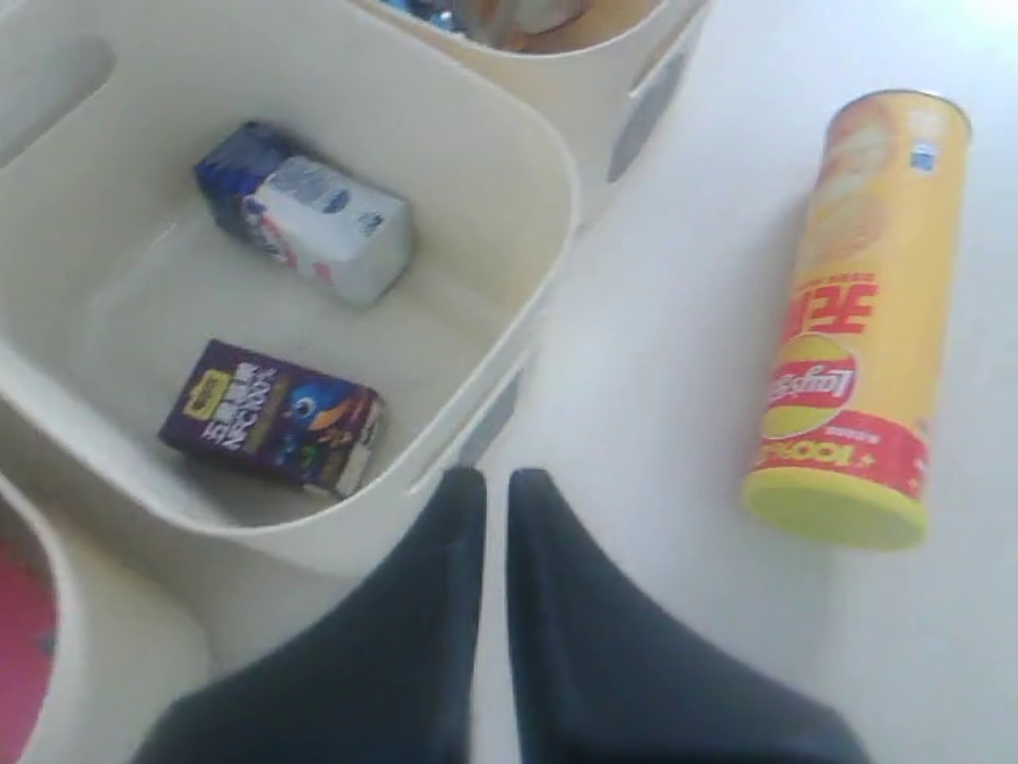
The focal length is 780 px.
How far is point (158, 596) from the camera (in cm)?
30.5
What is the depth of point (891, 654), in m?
0.331
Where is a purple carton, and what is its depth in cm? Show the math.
Location: (252, 413)
Edge pixels: (184, 391), (370, 449)
Apparent size = √((370 - 184)² + (449 - 391)²) = 195 px
Real size ≈ 9.0 cm
Distance = focal length × real size / apparent size = 780 × 9.0 / 195 = 36.0 cm
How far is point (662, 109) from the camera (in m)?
0.435
